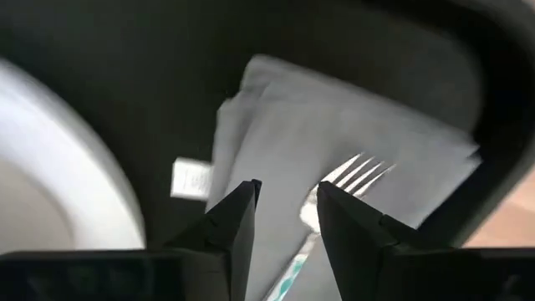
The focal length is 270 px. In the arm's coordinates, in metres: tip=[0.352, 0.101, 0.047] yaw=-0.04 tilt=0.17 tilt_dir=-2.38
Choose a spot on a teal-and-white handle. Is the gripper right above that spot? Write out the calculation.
Teal-and-white handle: at (282, 284)
Going straight down, the gripper lands at: (295, 147)
Offset right in the picture ≈ -0.003 m
Offset up in the picture ≈ -0.117 m
Picture right, in the arm's axes = (cos(yaw), sin(yaw)) = (cos(-0.04), sin(-0.04)) = (0.999, -0.040)
Picture up, in the arm's axes = (-sin(yaw), cos(yaw)) = (0.040, 0.999)
Move = offset right · picture right + offset up · picture up = -0.003 · (0.999, -0.040) + (-0.117) · (0.040, 0.999) = (-0.008, -0.117) m
Goal = tip + move = (0.352, 0.101) + (-0.008, -0.117) = (0.344, -0.016) m
Distance to move = √((-0.008)² + (-0.117)²) = 0.117 m
Lined up (within 0.02 m)? 0.117 ≥ 0.02, so no
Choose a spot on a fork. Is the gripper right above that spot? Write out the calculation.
Fork: at (357, 175)
Going straight down, the gripper lands at: (295, 147)
Offset right in the picture ≈ 0.037 m
Offset up in the picture ≈ -0.017 m
Picture right, in the arm's axes = (cos(yaw), sin(yaw)) = (cos(-0.04), sin(-0.04)) = (0.999, -0.040)
Picture up, in the arm's axes = (-sin(yaw), cos(yaw)) = (0.040, 0.999)
Move = offset right · picture right + offset up · picture up = 0.037 · (0.999, -0.040) + (-0.017) · (0.040, 0.999) = (0.036, -0.018) m
Goal = tip + move = (0.352, 0.101) + (0.036, -0.018) = (0.388, 0.083) m
Distance to move = √(0.036² + (-0.018)²) = 0.040 m
Lined up (within 0.02 m)? 0.040 ≥ 0.02, so no
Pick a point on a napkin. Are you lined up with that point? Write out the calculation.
Napkin: at (299, 120)
Going straight down, the gripper lands at: (295, 147)
Offset right in the picture ≈ 0.001 m
Offset up in the picture ≈ 0.015 m
Picture right, in the arm's axes = (cos(yaw), sin(yaw)) = (cos(-0.04), sin(-0.04)) = (0.999, -0.040)
Picture up, in the arm's axes = (-sin(yaw), cos(yaw)) = (0.040, 0.999)
Move = offset right · picture right + offset up · picture up = 0.001 · (0.999, -0.040) + 0.015 · (0.040, 0.999) = (0.002, 0.015) m
Goal = tip + move = (0.352, 0.101) + (0.002, 0.015) = (0.354, 0.116) m
Distance to move = √(0.002² + 0.015²) = 0.015 m
Lined up (within 0.02 m)? 0.015 < 0.02, so yes
